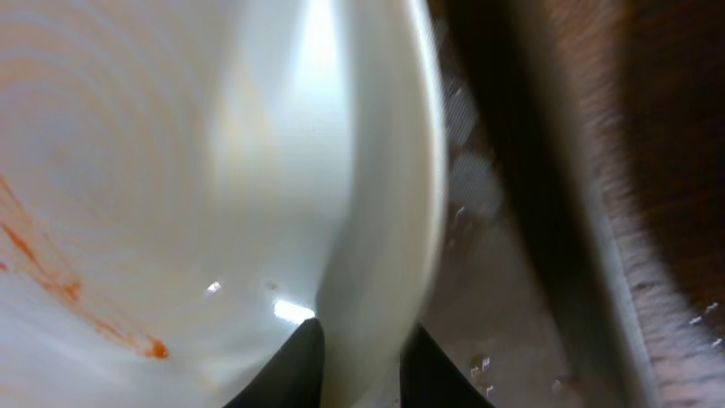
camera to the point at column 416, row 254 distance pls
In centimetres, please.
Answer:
Approx. 9.4 cm.
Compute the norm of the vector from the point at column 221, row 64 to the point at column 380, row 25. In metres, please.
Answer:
Approx. 0.042 m.
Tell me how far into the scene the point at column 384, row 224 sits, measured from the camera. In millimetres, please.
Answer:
Approx. 96 mm.
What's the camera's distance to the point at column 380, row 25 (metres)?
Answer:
Approx. 0.085 m.
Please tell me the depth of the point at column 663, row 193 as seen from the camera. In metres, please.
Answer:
Approx. 0.077 m.
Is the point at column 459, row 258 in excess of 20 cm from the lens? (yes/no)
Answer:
No.
